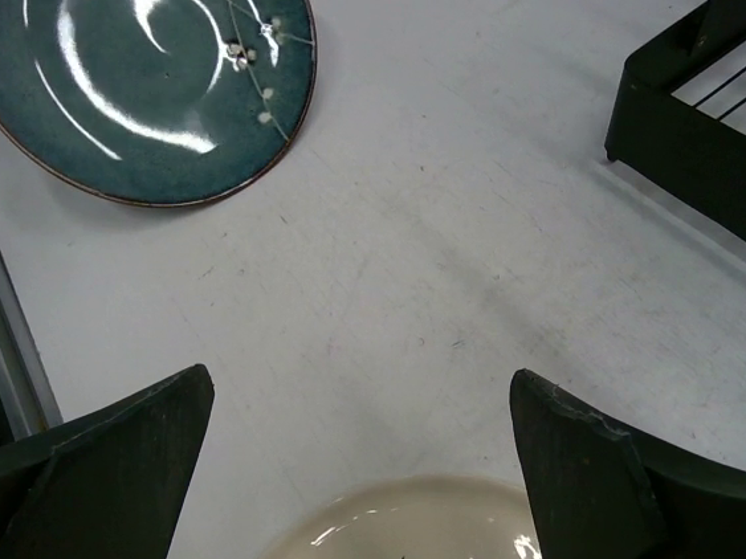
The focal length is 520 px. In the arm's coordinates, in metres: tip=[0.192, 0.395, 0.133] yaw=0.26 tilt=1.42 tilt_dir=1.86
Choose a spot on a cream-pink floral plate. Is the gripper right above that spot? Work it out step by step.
Cream-pink floral plate: pixel (416, 555)
Spot straight below the gripper: (413, 475)
Gap right in the image ≈ 0.000 m
Gap up in the image ≈ -0.034 m
Image right, in the arm's axes = (cos(yaw), sin(yaw)) = (cos(0.26), sin(0.26)) = (0.966, 0.257)
Image up, in the arm's axes = (-sin(yaw), cos(yaw)) = (-0.257, 0.966)
Move = gap right × image right + gap up × image up = 0.000 × (0.966, 0.257) + (-0.034) × (-0.257, 0.966) = (0.009, -0.033) m
New position = tip + move = (0.192, 0.395) + (0.009, -0.033) = (0.201, 0.362) m
Distance to move = √(0.009² + (-0.033)²) = 0.034 m
Lined up (within 0.02 m)? 0.034 ≥ 0.02, so no
